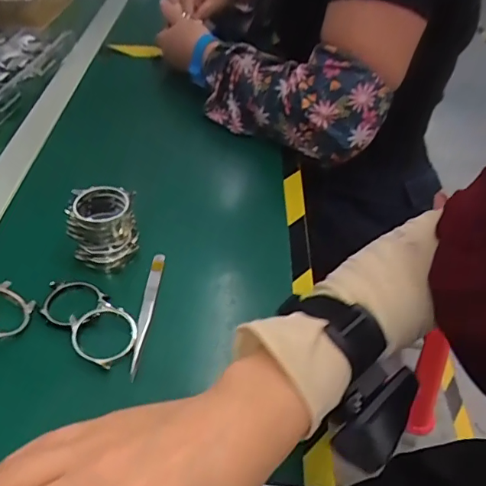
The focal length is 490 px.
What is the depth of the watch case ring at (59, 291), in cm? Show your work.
Opposite edges: (44, 300), (108, 300)
Physical size ≈ 5.2 cm
Size in the image = 108 - 44 = 64 px
Depth = focal length · physical size / size in the image = 490 · 5.2 / 64 = 39.8 cm
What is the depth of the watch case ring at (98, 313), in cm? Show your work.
Opposite edges: (103, 300), (103, 368)
Physical size ≈ 5.2 cm
Size in the image = 368 - 300 = 68 px
Depth = focal length · physical size / size in the image = 490 · 5.2 / 68 = 37.5 cm
